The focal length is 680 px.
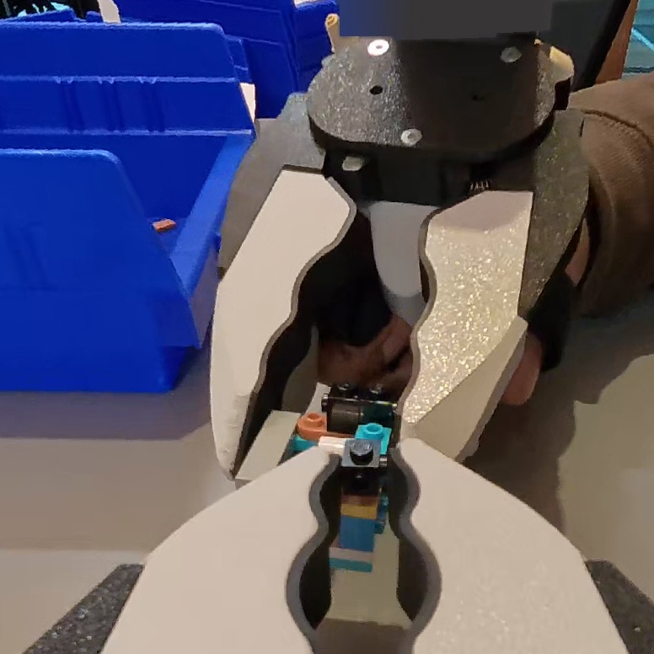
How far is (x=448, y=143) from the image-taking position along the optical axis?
203 mm

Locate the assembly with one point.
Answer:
(356, 538)

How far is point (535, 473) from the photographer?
25.4 cm

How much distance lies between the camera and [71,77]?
43.9 cm

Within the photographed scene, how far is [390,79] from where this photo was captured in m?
0.224

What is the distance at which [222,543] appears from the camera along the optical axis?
0.311 feet

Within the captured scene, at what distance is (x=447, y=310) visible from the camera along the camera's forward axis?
0.569 ft

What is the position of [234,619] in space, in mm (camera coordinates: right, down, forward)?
(-12, 37, 80)

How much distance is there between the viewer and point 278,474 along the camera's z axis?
113 mm

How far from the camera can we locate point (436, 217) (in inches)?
7.60

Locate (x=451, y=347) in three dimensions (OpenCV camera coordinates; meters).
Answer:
(0.030, 0.007, 0.166)
